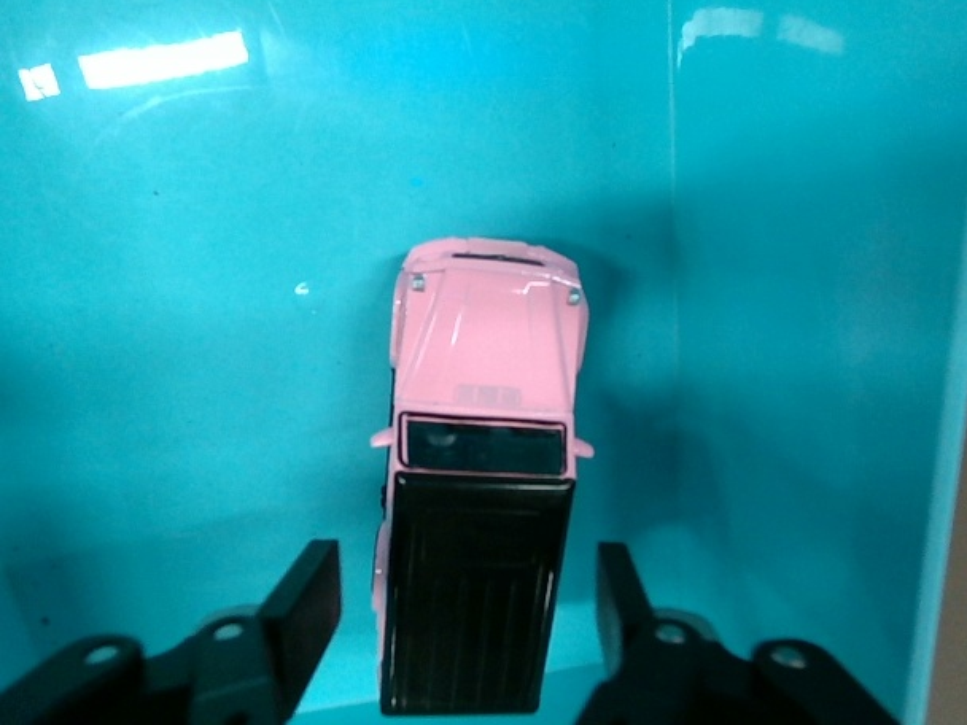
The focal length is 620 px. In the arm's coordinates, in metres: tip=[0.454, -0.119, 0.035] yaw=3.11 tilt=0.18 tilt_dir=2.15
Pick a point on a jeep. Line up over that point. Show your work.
Jeep: pixel (485, 488)
Going straight down, the gripper lands at: (472, 569)
Offset right in the picture ≈ 0.003 m
Offset up in the picture ≈ 0.030 m
Picture right, in the arm's axes = (cos(yaw), sin(yaw)) = (cos(3.11), sin(3.11)) = (-1.000, 0.032)
Picture up, in the arm's axes = (-sin(yaw), cos(yaw)) = (-0.032, -1.000)
Move = offset right * picture right + offset up * picture up = 0.003 * (-1.000, 0.032) + 0.030 * (-0.032, -1.000) = (-0.004, -0.030) m
New position = tip + move = (0.454, -0.119) + (-0.004, -0.030) = (0.450, -0.149) m
Length of the move = sqrt((-0.004)^2 + (-0.030)^2) = 0.030 m
Lined up already (within 0.02 m)? 0.030 >= 0.02, so no
